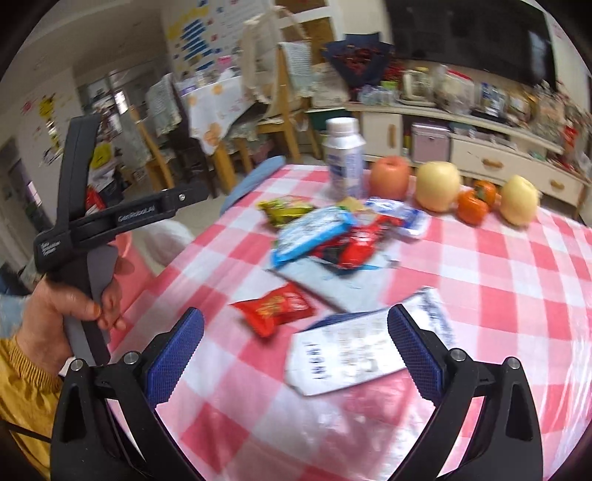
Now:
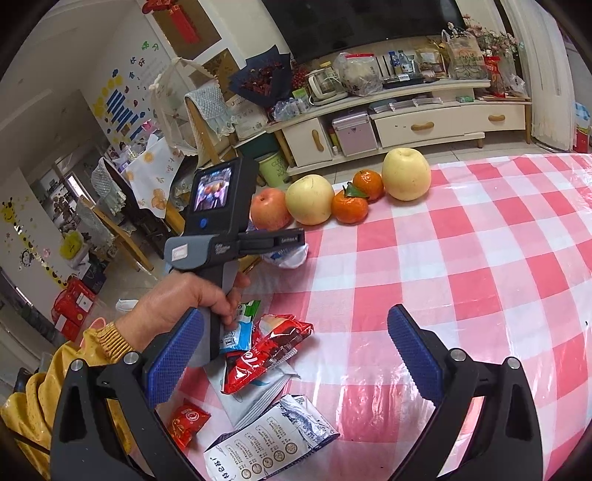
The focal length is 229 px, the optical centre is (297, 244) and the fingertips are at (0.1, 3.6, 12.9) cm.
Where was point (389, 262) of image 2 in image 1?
[503, 271]
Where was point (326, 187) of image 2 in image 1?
[457, 180]
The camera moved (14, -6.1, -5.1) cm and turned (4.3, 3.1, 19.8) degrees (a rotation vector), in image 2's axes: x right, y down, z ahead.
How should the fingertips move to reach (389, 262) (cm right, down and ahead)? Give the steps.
Same point in image 1: (503, 271)
Lens distortion: too large to triangulate
Depth: about 26.4 cm
Right of the camera: about 11.2 cm
Down from the camera: about 2.2 cm
Offset = (right, down, depth) - fingertips = (11.2, 2.2, 26.4) - (0.1, 3.6, 12.9) = (11.1, -1.4, 13.5) cm
Between the fingers? no
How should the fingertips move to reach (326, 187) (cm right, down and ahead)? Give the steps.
Same point in image 1: (457, 180)
Lens distortion: too large to triangulate
Depth: about 33.8 cm
Right of the camera: about 4.3 cm
Down from the camera: about -8.8 cm
Offset = (right, down, depth) - fingertips = (4.3, -8.8, 33.8) - (0.1, 3.6, 12.9) = (4.2, -12.4, 20.9) cm
Between the fingers? no
